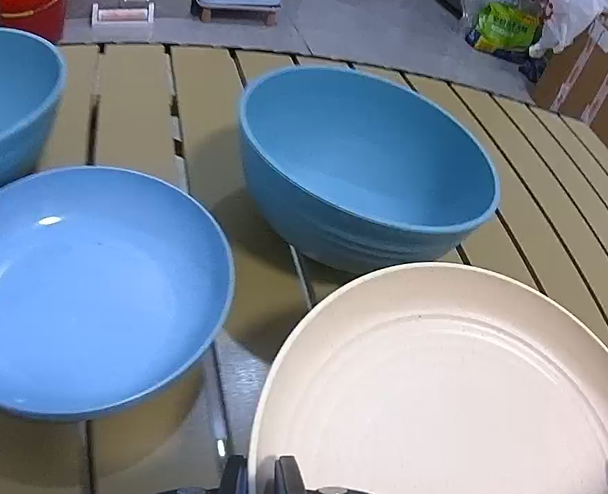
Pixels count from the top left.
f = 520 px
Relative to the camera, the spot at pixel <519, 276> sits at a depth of 34 centimeters.
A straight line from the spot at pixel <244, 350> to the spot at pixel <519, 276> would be 21 centimeters long.
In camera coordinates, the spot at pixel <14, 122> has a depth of 29 centimeters.
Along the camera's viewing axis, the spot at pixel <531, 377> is 21 centimeters out.
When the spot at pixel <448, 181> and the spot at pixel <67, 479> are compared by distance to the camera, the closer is the spot at pixel <67, 479>.
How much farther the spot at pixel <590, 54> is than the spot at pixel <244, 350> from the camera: 139 centimeters.
